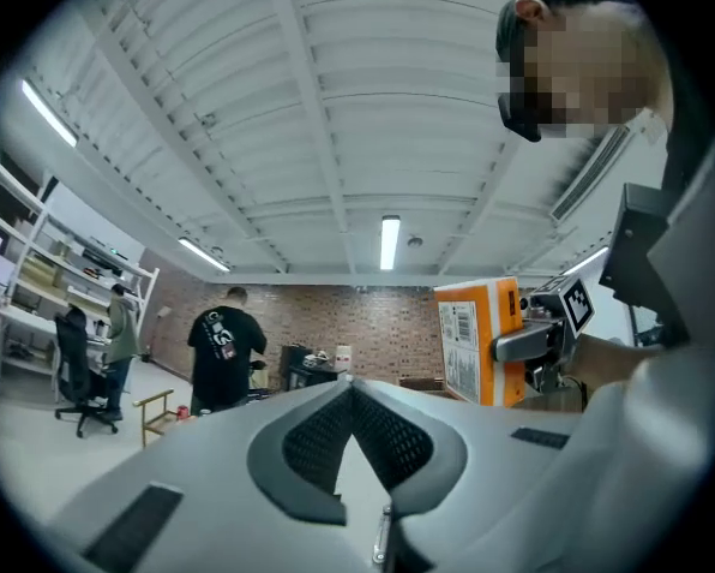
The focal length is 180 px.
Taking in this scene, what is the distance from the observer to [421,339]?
400.0 cm

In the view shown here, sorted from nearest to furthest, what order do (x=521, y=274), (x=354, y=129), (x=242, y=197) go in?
(x=354, y=129), (x=242, y=197), (x=521, y=274)

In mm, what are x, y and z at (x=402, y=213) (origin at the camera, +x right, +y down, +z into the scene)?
(762, -1247, 2890)

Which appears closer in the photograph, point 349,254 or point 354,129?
point 354,129

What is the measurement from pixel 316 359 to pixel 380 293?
288.7cm

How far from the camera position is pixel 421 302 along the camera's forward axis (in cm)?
429.0

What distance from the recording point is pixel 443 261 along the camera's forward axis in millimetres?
4032

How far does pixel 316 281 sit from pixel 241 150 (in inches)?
132.81

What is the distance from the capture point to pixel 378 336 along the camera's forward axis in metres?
4.131

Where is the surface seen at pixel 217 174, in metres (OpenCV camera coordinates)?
(-2.348, -1.872, 2.299)

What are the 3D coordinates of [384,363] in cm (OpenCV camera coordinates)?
(61.6, 176.3, 391.2)

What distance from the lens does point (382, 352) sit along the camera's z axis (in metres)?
4.000

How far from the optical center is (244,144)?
1.906 metres

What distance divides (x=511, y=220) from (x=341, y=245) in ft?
11.450

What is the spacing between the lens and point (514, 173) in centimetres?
175.5

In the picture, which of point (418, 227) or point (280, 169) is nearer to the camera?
point (280, 169)

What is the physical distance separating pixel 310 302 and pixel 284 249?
1.493 metres

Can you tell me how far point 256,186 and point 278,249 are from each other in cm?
188.1

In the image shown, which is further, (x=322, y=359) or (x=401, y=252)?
(x=401, y=252)

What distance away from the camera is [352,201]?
275.4 cm

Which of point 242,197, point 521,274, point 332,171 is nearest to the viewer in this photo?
point 332,171

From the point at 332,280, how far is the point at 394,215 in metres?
2.773

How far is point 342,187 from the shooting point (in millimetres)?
2531
